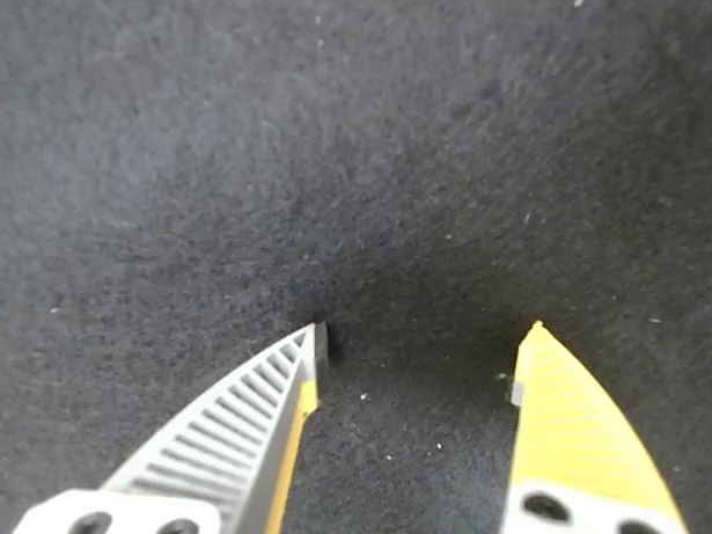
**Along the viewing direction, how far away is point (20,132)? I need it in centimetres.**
8.0 centimeters.

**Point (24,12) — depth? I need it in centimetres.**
7.2 centimeters.

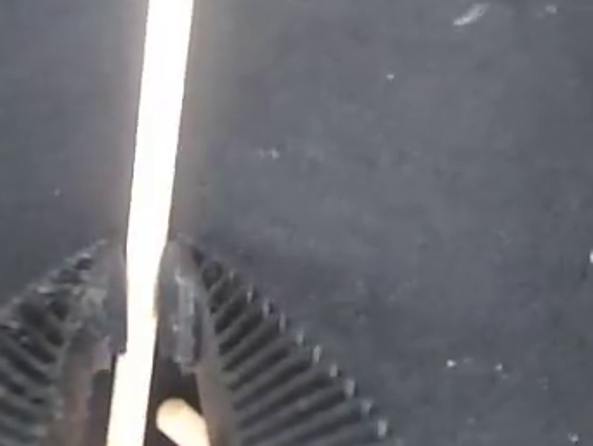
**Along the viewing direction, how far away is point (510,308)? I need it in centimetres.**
12.7 centimeters.

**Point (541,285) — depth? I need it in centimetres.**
12.6 centimeters.

